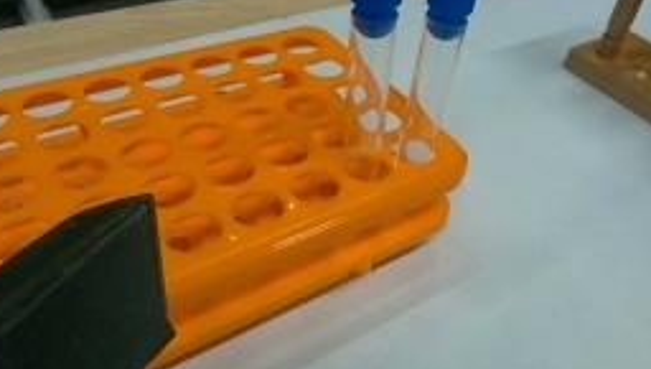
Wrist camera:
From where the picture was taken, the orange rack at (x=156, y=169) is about 20.2 cm away.
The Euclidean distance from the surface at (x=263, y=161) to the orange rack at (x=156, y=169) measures 3.7 cm.
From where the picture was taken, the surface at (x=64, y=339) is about 6.6 cm away.
